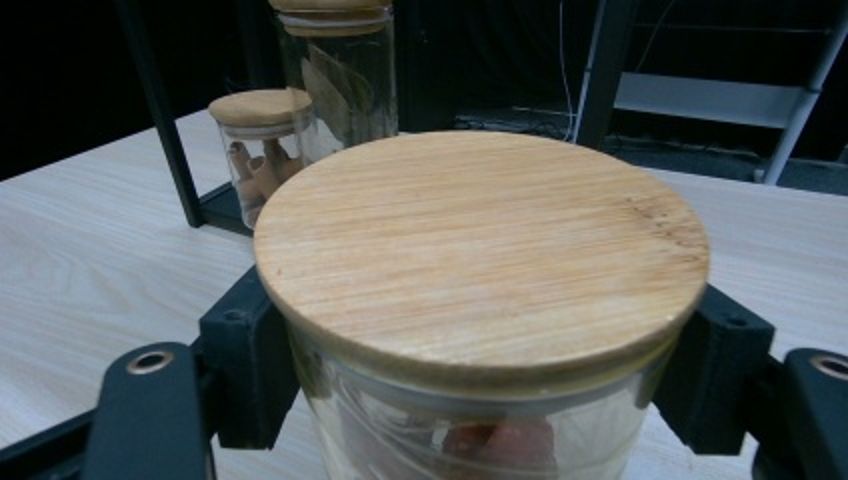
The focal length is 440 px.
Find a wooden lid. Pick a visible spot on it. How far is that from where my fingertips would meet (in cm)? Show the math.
Where the fingertips would meet: at (457, 264), depth ≈ 11.2 cm
Wooden lid: at (485, 261), depth ≈ 6.5 cm
Ahead = object depth − fingertip depth = 6.5 − 11.2 = -4.7 cm
Right of the fingertips ≈ 0.0 cm
Down from the fingertips ≈ -0.3 cm
Straight-line distance = √(ahead² + right² + down²) = √((-4.7)² + 0.0² + (-0.3)²) = 4.7 cm
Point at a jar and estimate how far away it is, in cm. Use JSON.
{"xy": [337, 33], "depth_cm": 22.2}
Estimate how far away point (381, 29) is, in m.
0.236
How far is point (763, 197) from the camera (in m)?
0.392
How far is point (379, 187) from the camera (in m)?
0.084
